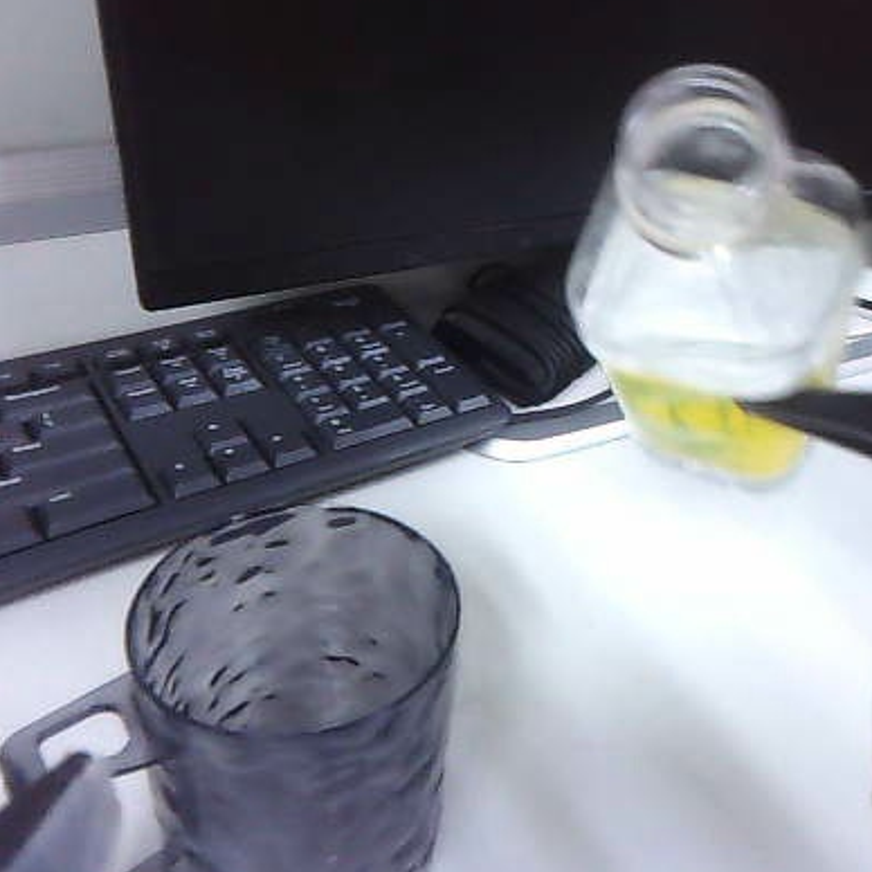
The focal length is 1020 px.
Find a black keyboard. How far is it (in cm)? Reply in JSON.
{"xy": [14, 477], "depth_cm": 37.6}
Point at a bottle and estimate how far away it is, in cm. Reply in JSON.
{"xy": [718, 259], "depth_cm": 20.3}
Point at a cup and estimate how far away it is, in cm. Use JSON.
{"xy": [284, 697], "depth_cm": 29.5}
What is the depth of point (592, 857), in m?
0.299
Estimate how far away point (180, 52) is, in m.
0.346
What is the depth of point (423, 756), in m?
0.241
